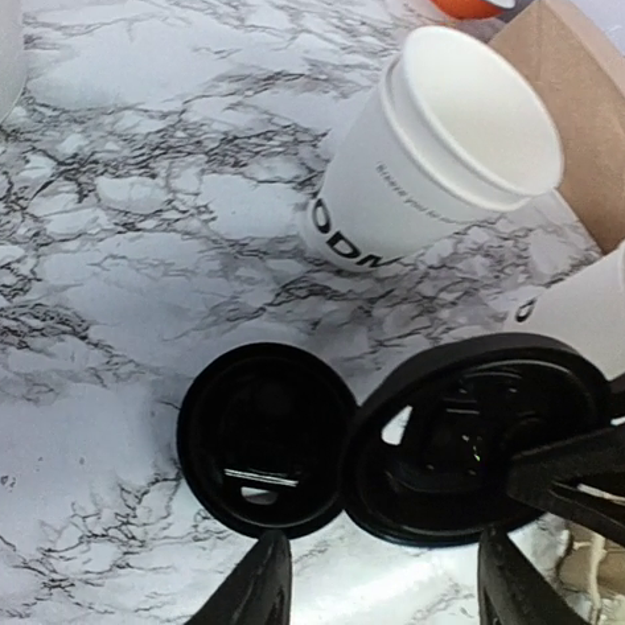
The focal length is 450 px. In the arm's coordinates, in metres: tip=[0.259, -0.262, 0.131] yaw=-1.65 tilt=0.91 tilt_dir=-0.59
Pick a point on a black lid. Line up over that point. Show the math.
Black lid: pixel (267, 412)
Spot straight below the gripper: (252, 505)
Offset right in the picture ≈ 0.009 m
Offset up in the picture ≈ 0.044 m
Picture right, in the arm's axes = (cos(yaw), sin(yaw)) = (cos(-1.65), sin(-1.65)) = (-0.079, -0.997)
Picture up, in the arm's axes = (-sin(yaw), cos(yaw)) = (0.997, -0.079)
Move = offset right · picture right + offset up · picture up = 0.009 · (-0.079, -0.997) + 0.044 · (0.997, -0.079) = (0.043, -0.012) m
Target = tip + move = (0.259, -0.262) + (0.043, -0.012) = (0.302, -0.274) m
Distance to move = √(0.043² + (-0.012)²) = 0.045 m
Lined up to begin with (within 0.02 m)? 0.045 ≥ 0.02, so no
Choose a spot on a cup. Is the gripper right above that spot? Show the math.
Cup: pixel (452, 143)
Spot straight below the gripper: (252, 505)
Offset right in the picture ≈ 0.029 m
Offset up in the picture ≈ 0.123 m
Picture right, in the arm's axes = (cos(yaw), sin(yaw)) = (cos(-1.65), sin(-1.65)) = (-0.079, -0.997)
Picture up, in the arm's axes = (-sin(yaw), cos(yaw)) = (0.997, -0.079)
Move = offset right · picture right + offset up · picture up = 0.029 · (-0.079, -0.997) + 0.123 · (0.997, -0.079) = (0.120, -0.039) m
Target = tip + move = (0.259, -0.262) + (0.120, -0.039) = (0.379, -0.301) m
Distance to move = √(0.120² + (-0.039)²) = 0.126 m
Lined up (within 0.02 m)? 0.126 ≥ 0.02, so no
